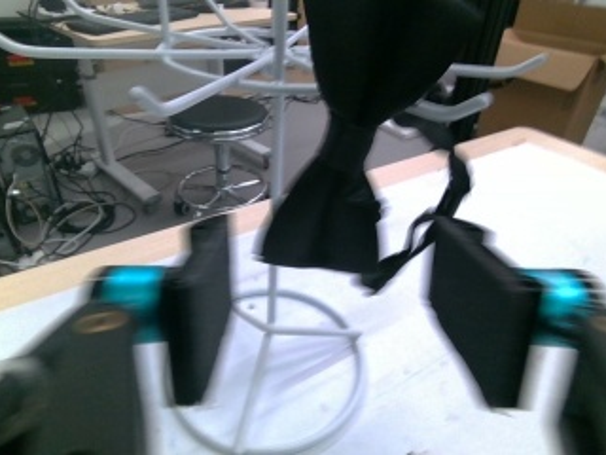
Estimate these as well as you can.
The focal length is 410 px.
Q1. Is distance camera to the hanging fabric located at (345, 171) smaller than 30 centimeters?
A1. yep

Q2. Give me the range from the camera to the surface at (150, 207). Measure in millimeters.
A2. The surface at (150, 207) lies at roughly 1620 millimeters from the camera.

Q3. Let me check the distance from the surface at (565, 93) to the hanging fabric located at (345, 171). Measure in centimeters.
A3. Measured in 3D, the distance from the surface at (565, 93) to the hanging fabric located at (345, 171) is 207.5 centimeters.

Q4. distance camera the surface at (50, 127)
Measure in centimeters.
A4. From where the picture was taken, the surface at (50, 127) is about 219.4 centimeters away.

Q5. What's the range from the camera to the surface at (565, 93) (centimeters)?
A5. The camera is separated from the surface at (565, 93) by 178.5 centimeters.

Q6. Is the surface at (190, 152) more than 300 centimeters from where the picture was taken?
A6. nope

